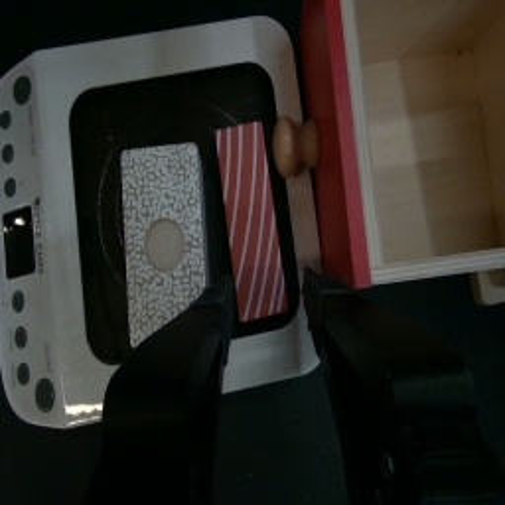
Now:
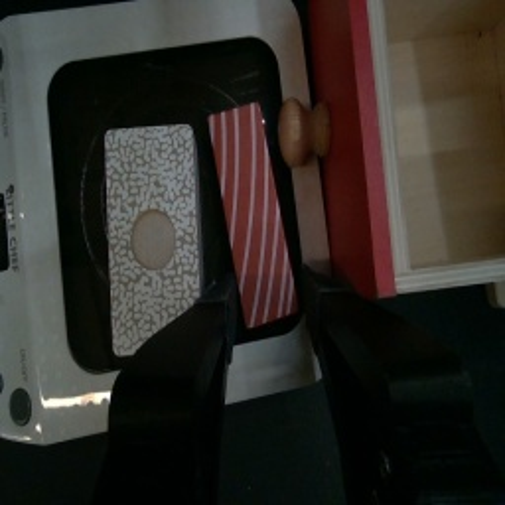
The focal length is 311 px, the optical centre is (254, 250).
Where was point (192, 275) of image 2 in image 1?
[198, 275]
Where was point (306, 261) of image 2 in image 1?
[300, 262]
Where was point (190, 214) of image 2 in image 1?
[196, 221]
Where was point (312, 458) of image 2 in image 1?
[309, 445]
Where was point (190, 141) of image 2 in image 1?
[195, 157]
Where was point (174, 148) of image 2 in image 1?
[181, 164]
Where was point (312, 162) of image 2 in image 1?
[304, 173]
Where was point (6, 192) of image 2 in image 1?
[33, 204]
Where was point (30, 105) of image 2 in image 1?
[54, 128]
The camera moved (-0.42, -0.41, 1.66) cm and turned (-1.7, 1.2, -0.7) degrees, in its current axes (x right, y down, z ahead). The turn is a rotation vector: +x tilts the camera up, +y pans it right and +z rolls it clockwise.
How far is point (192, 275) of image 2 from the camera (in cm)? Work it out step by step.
In image 1: (198, 275)
Lens distortion: small, but non-square pixels can throw off triangulation
Depth by eye ≈ 13.7 cm
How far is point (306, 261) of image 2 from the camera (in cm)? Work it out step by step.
In image 1: (300, 262)
Lens distortion: small
Without the rotation = (300, 262) rotated by (1.7, -1.2, 0.7) degrees = (293, 253)
Parallax in x = 293 − 306 = -13 px
Pixels from centre = 293 − 254 = 39 px
Depth = (focal length × move right − pixels from centre × move ahead) ÷ parallax = (311 × (-0.42) − 39 × 1.66) ÷ (-13) = (-130.62 − 64.74) ÷ (-13) = -195.36 ÷ (-13) = 15.0 cm
